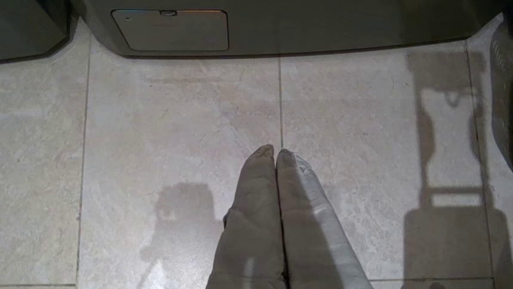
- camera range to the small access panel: 57.8cm
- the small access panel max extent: 15.9cm
